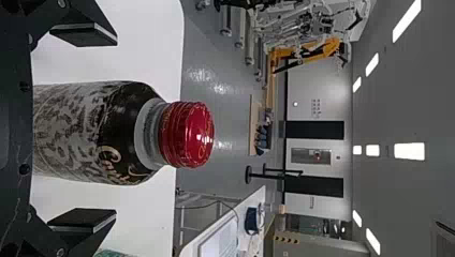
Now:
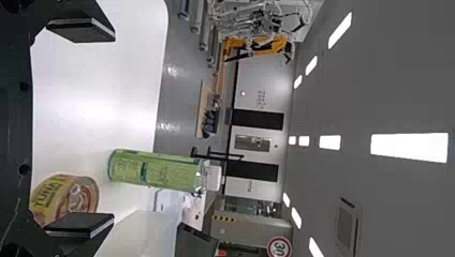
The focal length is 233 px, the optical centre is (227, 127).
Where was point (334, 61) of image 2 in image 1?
[401, 56]
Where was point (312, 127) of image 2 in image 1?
[382, 135]
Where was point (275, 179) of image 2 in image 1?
[340, 194]
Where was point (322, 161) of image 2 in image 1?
[400, 174]
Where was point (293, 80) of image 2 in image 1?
[351, 84]
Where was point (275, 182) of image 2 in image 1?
[341, 198]
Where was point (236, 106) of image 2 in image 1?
[289, 118]
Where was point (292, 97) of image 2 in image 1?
[351, 103]
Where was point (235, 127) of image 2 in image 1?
[290, 140]
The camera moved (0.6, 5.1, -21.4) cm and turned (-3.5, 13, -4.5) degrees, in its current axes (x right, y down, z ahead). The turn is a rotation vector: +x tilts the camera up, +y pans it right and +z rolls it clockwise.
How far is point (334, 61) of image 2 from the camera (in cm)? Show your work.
In image 1: (401, 56)
Lens distortion: small
With the camera's turn undone = (401, 56) rotated by (3.5, -13, 4.5) degrees = (336, 61)
Disparity in x = 336 - 334 = 2 px, too small to triangulate
Estimated depth ~ 540.6 cm
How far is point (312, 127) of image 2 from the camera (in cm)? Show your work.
In image 1: (382, 135)
Lens distortion: small
With the camera's turn undone = (382, 135) rotated by (3.5, -13, 4.5) degrees = (314, 129)
Disparity in x = 314 - 312 = 2 px, too small to triangulate
Estimated depth ~ 657.1 cm
